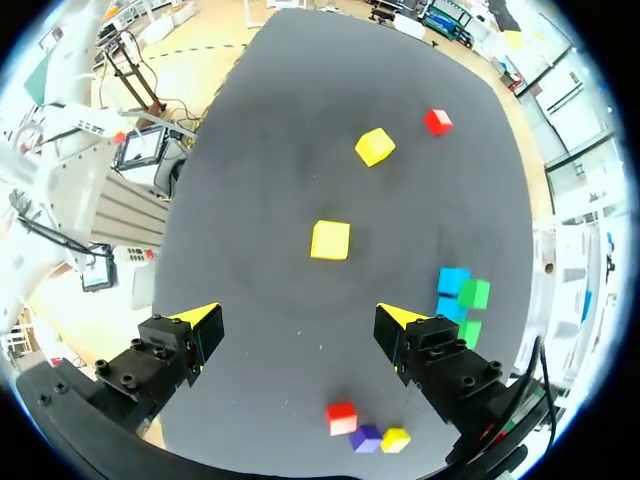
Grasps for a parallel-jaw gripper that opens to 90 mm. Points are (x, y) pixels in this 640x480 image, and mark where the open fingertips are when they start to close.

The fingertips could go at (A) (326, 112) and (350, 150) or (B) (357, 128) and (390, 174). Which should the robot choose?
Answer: B

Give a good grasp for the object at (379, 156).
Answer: [[350, 147], [394, 153]]

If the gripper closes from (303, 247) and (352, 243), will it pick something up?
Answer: Yes

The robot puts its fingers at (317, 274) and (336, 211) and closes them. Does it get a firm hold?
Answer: Yes

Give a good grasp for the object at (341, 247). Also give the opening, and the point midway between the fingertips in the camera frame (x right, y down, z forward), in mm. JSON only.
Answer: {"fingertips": [[301, 238], [352, 245]], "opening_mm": 52, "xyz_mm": [20, 9, 207]}

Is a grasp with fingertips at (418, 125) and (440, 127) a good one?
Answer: No

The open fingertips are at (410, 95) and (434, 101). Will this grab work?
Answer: No

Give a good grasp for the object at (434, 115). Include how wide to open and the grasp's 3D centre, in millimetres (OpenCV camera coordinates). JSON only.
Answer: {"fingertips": [[423, 110], [449, 137]], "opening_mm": 57, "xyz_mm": [200, -169, 249]}

